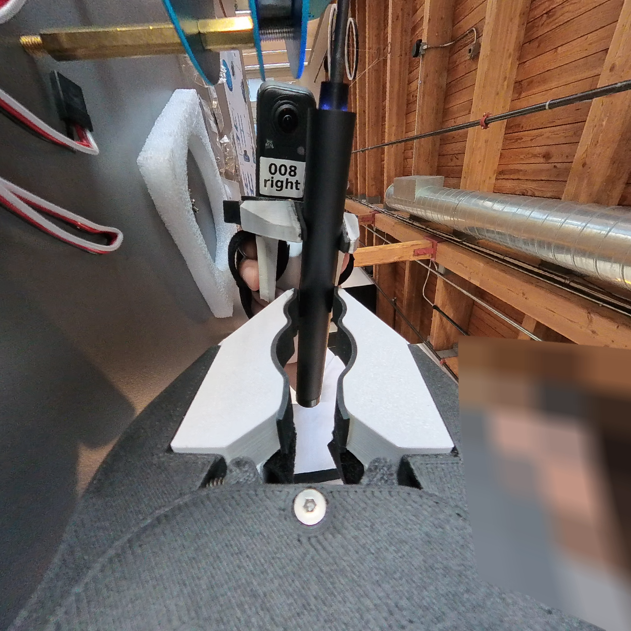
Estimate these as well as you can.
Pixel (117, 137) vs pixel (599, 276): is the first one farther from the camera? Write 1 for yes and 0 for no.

0

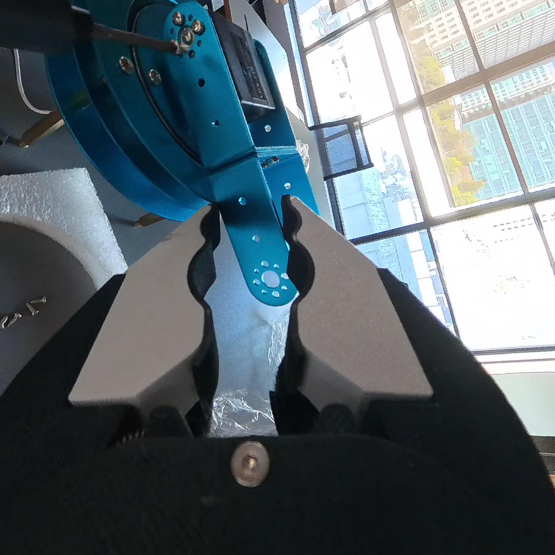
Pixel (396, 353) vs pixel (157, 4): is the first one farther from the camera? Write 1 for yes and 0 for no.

0

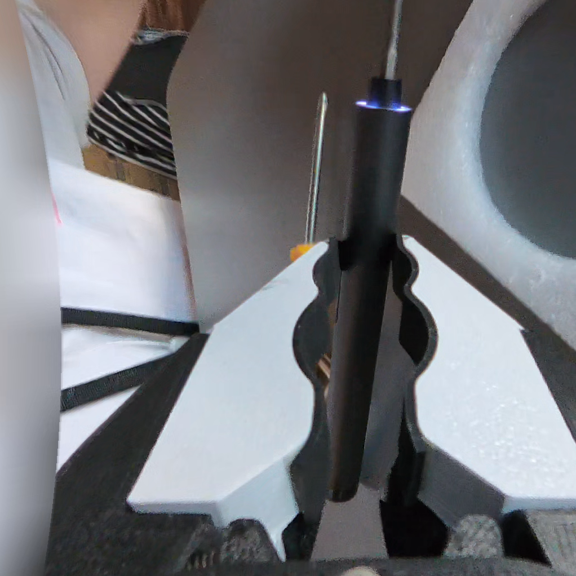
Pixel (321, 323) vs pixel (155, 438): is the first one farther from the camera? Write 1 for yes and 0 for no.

1

